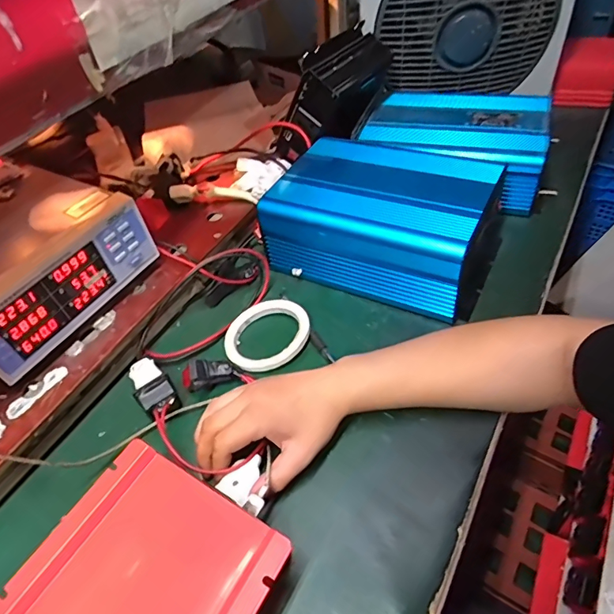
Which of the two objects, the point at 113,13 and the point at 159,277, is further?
the point at 159,277

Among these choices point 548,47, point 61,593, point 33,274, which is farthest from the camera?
point 548,47

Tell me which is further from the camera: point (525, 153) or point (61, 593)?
point (525, 153)

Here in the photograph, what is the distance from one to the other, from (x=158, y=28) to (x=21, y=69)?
0.132 m

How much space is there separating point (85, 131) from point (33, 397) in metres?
0.556

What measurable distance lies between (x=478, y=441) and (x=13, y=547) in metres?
0.456

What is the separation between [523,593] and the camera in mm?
885

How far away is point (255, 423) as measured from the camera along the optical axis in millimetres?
395

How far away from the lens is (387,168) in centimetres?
55.6

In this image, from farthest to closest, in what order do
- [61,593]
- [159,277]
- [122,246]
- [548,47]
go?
[548,47] > [159,277] > [122,246] > [61,593]

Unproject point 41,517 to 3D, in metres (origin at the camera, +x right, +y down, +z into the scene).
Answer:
(-0.265, 0.210, 0.448)

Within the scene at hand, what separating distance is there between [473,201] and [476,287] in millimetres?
101

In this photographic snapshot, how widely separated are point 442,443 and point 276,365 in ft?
0.632

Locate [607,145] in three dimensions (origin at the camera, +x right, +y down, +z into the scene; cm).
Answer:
(59.3, -32.0, 88.7)

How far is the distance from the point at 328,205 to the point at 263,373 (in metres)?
0.207

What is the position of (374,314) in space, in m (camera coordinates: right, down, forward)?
(0.081, 0.009, 0.545)

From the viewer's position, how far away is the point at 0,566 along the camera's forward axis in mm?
423

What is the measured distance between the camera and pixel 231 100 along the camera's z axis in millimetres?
832

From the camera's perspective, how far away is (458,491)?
15.95 inches

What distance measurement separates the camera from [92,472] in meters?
0.474

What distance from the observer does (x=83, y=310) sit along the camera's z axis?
1.585ft

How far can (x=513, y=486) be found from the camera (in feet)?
3.248

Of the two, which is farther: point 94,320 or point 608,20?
point 608,20
